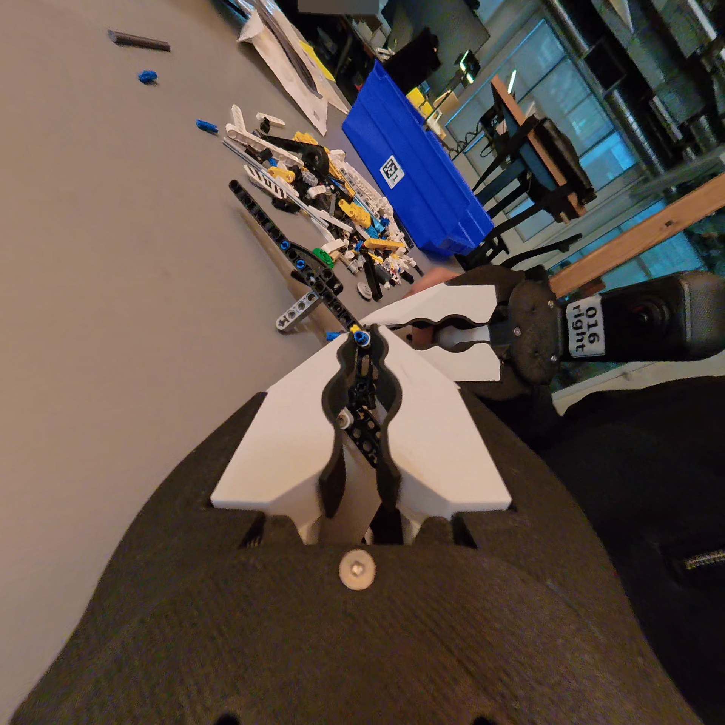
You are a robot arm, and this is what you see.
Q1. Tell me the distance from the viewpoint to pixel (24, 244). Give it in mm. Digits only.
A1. 116

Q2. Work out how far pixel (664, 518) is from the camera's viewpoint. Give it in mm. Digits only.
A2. 194

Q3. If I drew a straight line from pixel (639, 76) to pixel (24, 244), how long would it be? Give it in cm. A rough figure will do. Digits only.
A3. 658

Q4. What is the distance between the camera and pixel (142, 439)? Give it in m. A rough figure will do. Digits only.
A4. 0.11

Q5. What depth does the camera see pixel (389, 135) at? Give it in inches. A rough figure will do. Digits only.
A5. 19

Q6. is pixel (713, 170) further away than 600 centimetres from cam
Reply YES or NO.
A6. NO

